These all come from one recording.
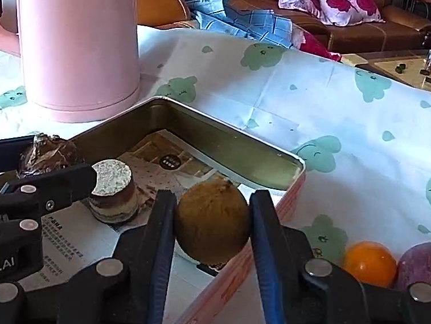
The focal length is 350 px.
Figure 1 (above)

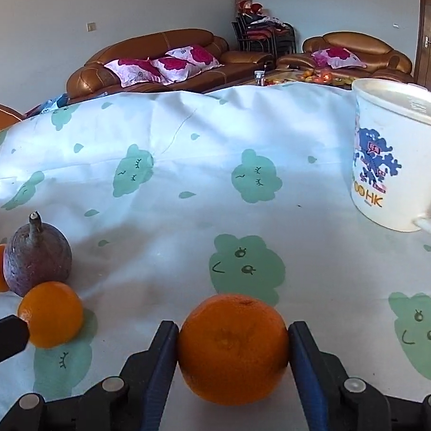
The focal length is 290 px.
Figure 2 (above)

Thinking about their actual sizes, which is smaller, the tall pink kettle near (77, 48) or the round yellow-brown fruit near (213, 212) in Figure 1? The round yellow-brown fruit.
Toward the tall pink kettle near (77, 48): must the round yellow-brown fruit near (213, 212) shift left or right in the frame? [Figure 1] Left.
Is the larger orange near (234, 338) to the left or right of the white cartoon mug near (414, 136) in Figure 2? Left.
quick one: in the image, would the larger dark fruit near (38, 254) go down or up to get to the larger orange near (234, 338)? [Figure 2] Down.
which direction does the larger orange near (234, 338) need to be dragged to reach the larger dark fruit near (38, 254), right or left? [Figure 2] Left.
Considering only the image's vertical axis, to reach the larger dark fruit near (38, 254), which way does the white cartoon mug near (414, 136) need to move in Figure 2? Down.
